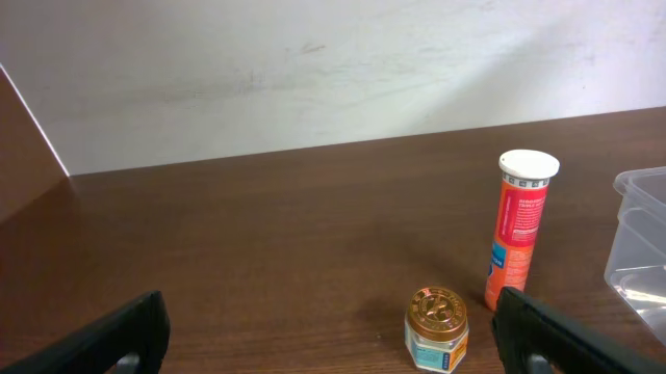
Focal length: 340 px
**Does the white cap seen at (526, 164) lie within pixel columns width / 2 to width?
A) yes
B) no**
A

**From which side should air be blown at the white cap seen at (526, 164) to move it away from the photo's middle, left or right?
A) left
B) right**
A

